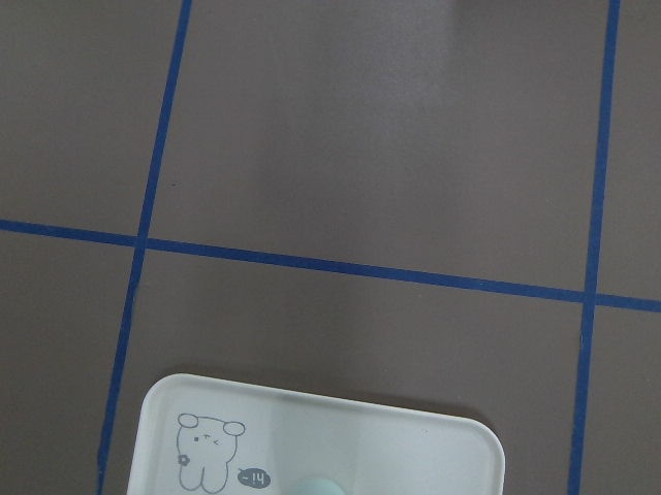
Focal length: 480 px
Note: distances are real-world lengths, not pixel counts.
The distance from the spot at (x=90, y=363) to the spot at (x=74, y=448) is 0.076 m.
The spot at (x=75, y=373) has a depth from the camera of 0.432 m.
By my estimate, the spot at (x=531, y=268) is 0.416 m from the camera.
Along the camera's viewing axis, the spot at (x=74, y=448) is 0.425 m out.
Seen from the camera, the spot at (x=341, y=106) lies at a depth of 0.442 m.
The spot at (x=603, y=391) is at a depth of 0.402 m.
